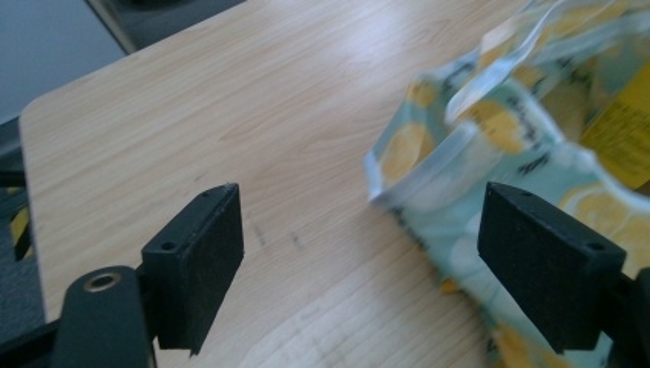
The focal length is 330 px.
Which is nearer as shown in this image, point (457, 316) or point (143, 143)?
point (457, 316)

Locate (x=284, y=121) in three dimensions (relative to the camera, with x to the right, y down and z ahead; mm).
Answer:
(-36, -54, 289)

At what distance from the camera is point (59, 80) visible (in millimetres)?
1101

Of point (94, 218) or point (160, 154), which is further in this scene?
point (160, 154)

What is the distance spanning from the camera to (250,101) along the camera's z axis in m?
0.307

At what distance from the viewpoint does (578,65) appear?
0.184 metres

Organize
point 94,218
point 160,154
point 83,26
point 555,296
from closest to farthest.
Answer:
point 555,296
point 94,218
point 160,154
point 83,26

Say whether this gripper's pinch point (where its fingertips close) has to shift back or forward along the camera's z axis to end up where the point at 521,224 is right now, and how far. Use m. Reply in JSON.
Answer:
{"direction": "back", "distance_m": 0.032}

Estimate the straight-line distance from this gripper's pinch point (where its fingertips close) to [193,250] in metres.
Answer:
0.057

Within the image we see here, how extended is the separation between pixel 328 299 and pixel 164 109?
0.781ft

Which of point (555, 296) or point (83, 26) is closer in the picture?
point (555, 296)

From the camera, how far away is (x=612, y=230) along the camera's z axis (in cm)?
12.8

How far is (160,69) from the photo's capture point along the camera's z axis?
34.8cm

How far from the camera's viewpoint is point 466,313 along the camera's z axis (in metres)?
0.194

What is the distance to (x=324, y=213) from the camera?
239 millimetres

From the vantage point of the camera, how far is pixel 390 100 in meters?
0.287

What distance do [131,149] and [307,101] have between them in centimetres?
16.3

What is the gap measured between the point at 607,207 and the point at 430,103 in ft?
0.311

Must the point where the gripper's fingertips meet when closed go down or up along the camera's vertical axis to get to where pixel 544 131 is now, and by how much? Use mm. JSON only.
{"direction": "up", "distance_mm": 30}

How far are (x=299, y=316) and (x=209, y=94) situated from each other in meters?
0.225

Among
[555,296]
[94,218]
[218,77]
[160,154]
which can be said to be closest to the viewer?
[555,296]

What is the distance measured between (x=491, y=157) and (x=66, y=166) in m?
0.339

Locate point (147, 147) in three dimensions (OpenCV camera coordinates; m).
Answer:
(-0.157, -0.032, 0.294)

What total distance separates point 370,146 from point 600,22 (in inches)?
6.00

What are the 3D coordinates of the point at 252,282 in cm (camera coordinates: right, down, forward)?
(-4.8, 6.5, 22.0)

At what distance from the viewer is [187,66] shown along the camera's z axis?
0.346 meters

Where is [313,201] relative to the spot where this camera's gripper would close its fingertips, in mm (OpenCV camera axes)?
(-18, 5, 132)
